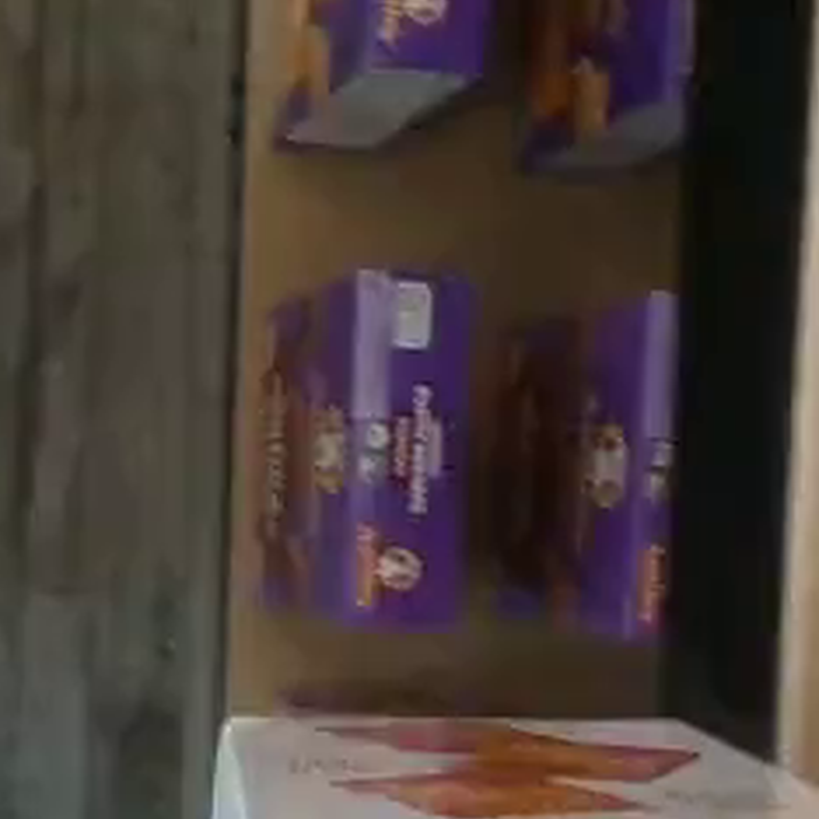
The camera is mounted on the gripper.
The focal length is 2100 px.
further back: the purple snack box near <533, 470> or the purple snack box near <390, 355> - The purple snack box near <533, 470>
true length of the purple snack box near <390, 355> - 13 cm
